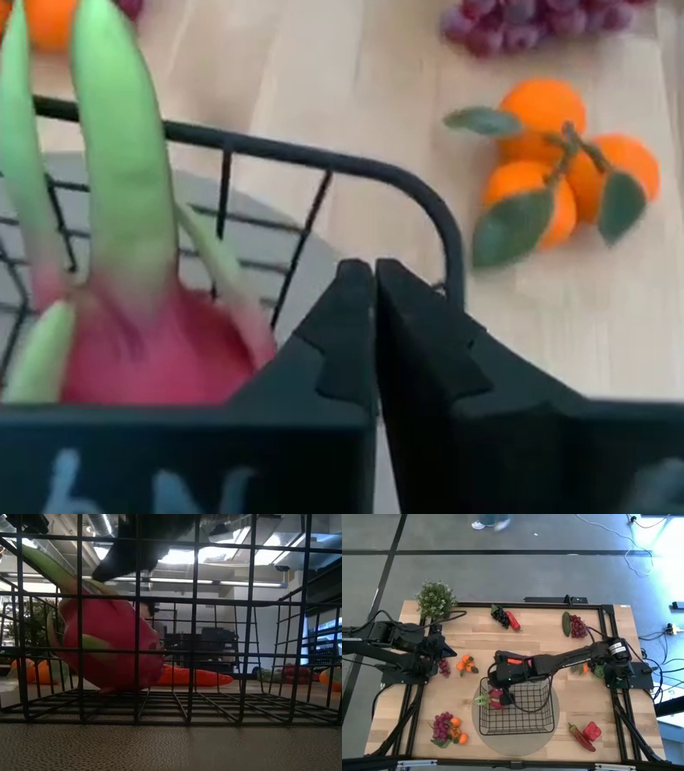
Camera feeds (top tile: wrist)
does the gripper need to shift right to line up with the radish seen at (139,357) no
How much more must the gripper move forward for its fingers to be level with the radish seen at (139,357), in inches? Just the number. 0.5
